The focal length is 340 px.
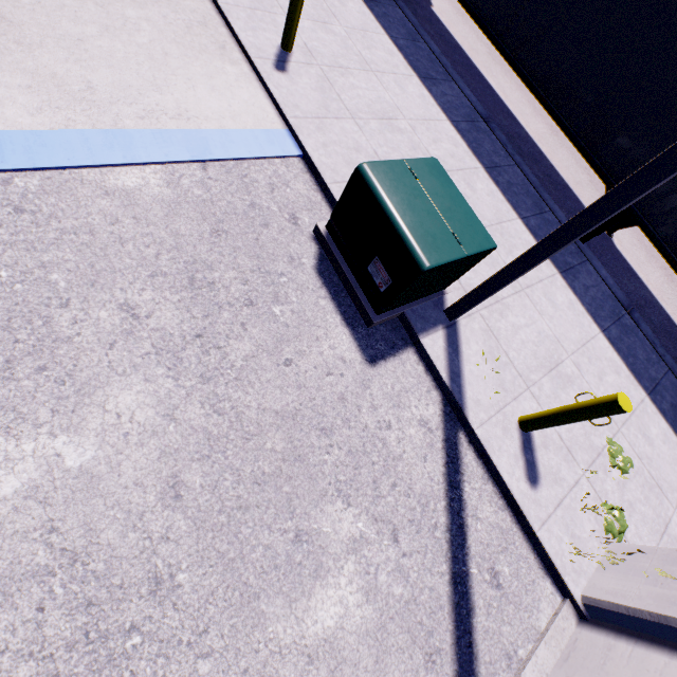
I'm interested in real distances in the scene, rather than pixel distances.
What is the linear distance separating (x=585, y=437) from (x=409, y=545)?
123 inches

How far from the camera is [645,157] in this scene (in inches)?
223

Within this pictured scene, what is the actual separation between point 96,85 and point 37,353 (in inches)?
133

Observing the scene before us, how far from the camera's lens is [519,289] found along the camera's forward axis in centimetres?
549

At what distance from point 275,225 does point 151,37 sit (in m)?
3.30

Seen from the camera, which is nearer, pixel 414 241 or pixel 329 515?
pixel 329 515

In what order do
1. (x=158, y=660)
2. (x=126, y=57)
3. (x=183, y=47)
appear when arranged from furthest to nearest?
(x=183, y=47) → (x=126, y=57) → (x=158, y=660)

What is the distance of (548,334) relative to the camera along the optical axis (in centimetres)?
530

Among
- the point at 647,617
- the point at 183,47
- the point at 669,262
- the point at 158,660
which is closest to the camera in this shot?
the point at 158,660

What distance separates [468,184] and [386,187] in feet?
11.3

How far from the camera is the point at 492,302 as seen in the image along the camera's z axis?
5.09 m

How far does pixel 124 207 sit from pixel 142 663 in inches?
154

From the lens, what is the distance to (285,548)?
289cm

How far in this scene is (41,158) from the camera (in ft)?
11.1

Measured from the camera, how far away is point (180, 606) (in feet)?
8.16

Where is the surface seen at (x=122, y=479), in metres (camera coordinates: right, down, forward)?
(-1.69, 1.11, 2.65)

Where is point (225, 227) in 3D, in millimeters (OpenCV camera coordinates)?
(-1316, -1291, 3953)

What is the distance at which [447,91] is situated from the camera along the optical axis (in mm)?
7418

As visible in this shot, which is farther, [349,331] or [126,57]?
[126,57]

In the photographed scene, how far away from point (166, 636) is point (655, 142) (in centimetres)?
889

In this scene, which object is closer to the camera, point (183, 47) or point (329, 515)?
point (329, 515)

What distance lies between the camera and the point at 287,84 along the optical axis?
17.3ft

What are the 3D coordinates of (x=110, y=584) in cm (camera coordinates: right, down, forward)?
(-161, 174, 239)
